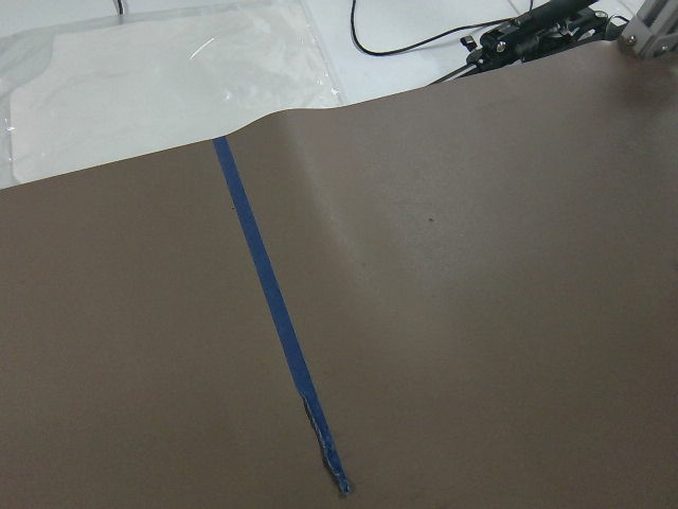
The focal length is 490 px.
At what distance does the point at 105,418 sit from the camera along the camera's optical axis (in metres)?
0.275

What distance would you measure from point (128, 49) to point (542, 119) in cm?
44.0

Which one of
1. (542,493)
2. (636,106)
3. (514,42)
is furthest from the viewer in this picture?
(514,42)

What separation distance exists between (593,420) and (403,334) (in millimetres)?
122

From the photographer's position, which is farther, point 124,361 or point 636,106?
point 636,106

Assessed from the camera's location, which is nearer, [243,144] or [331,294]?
[331,294]

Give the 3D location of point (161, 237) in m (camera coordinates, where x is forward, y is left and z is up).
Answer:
(0.327, 0.118, 0.013)

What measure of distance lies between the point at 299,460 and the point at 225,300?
0.106 metres

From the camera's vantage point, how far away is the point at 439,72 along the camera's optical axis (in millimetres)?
569

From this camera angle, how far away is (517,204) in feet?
1.173

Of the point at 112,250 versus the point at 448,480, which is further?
the point at 112,250

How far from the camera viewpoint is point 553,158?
37.9 cm

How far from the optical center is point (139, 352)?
29.3 centimetres

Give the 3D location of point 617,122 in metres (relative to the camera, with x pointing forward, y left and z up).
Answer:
(0.399, -0.225, 0.109)

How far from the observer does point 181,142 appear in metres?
0.493

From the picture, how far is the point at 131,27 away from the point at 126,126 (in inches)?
5.78

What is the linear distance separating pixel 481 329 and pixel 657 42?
30.9 cm

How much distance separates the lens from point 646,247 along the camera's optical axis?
34.8cm

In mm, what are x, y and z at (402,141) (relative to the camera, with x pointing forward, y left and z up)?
(377, -48, 88)

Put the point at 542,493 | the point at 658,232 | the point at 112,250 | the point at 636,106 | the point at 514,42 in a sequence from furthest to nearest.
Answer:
the point at 514,42 > the point at 636,106 > the point at 658,232 > the point at 112,250 > the point at 542,493

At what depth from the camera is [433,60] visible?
1.894ft

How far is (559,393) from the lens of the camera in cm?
29.7

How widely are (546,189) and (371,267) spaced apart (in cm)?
14.9
